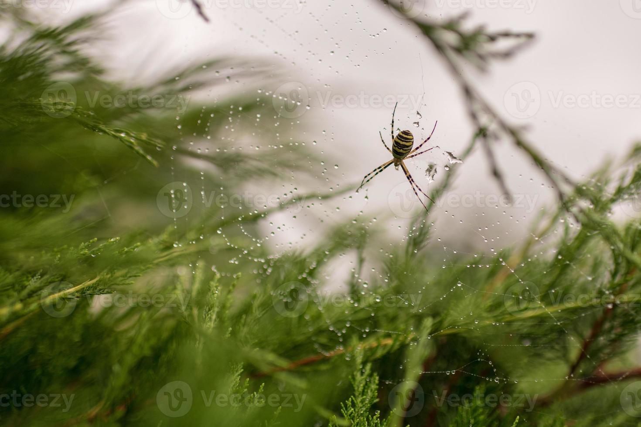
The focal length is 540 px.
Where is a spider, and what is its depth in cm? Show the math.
Position in the image: (400, 155)
Opposite edges: (397, 102), (421, 203)
Size in the image = sqrt((421 - 397)^2 + (203 - 102)^2) = 104 px
Physical size ≈ 4.0 cm
Distance = focal length * physical size / size in the image = 540 * 4.0 / 104 = 20.8 cm
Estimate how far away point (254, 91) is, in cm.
21.4
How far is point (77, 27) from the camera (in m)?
0.170
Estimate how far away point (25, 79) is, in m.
0.151
